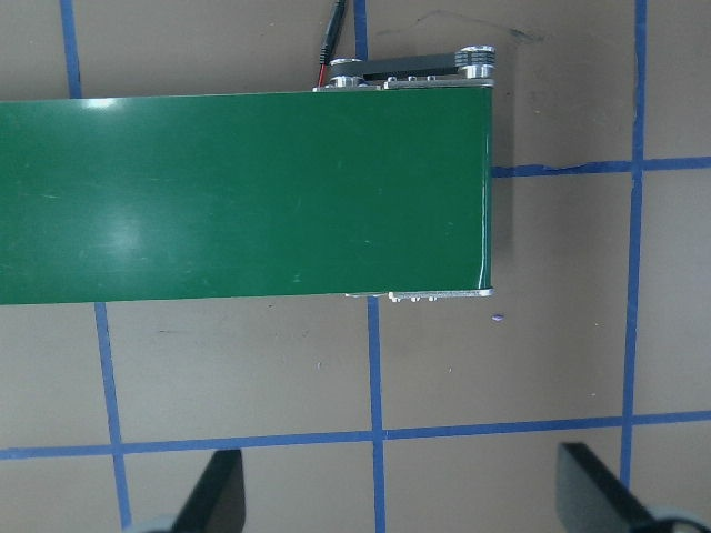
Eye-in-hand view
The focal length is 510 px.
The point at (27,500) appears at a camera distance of 19.2 inches.
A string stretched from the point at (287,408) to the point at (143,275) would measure 7.2 inches.
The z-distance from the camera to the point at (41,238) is 14.9 inches.
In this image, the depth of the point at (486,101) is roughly 14.7 inches.
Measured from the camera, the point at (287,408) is 18.8 inches away.
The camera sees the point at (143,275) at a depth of 15.1 inches.
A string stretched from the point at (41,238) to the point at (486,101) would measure 13.4 inches.
